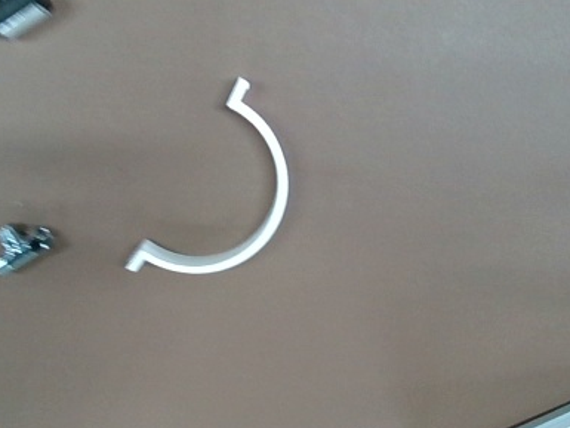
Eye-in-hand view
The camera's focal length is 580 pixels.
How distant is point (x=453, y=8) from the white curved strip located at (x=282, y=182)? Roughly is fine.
Around 20 cm.
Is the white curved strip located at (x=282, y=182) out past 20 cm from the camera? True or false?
True
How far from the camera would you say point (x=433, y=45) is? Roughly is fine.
49 cm.
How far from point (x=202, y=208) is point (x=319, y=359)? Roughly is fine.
~19 cm
